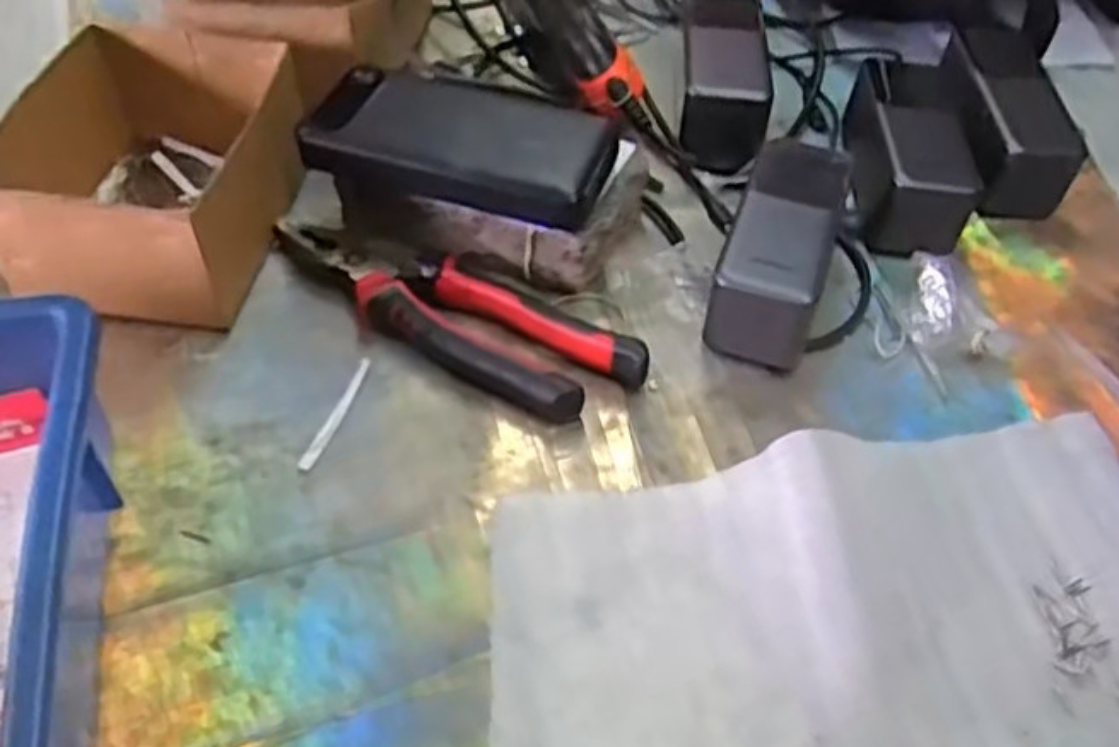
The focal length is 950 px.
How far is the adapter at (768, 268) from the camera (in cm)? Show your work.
Edges: (809, 143), (745, 361)
Physical size: about 12.4 cm
Size in the image = sqrt((809 - 745)^2 + (361 - 143)^2) = 227 px
Distance = focal length * physical size / size in the image = 950 * 12.4 / 227 = 51.9 cm
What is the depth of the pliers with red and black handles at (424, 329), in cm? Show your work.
Edges: (273, 227), (644, 383)
Physical size: about 21.0 cm
Size in the image = sqrt((644 - 273)^2 + (383 - 227)^2) = 402 px
Distance = focal length * physical size / size in the image = 950 * 21.0 / 402 = 49.6 cm
